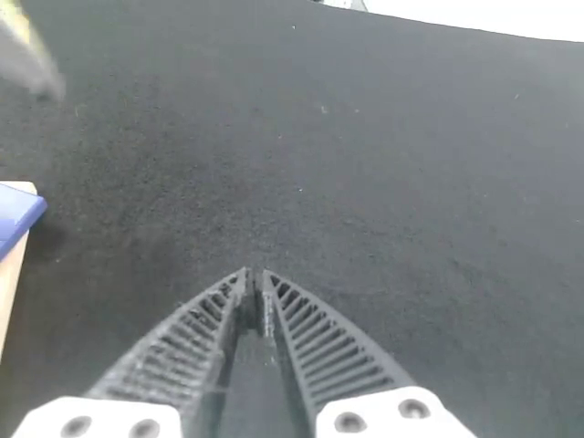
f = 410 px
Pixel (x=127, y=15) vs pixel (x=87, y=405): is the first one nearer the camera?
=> No.
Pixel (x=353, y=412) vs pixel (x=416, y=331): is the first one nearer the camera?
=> Yes.
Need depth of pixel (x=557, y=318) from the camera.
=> ~22.3 centimeters.
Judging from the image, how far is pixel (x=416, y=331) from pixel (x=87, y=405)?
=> ~16.2 centimeters.
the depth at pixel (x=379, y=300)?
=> ~21.1 centimeters.
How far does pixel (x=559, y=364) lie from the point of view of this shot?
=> ~20.7 centimeters.
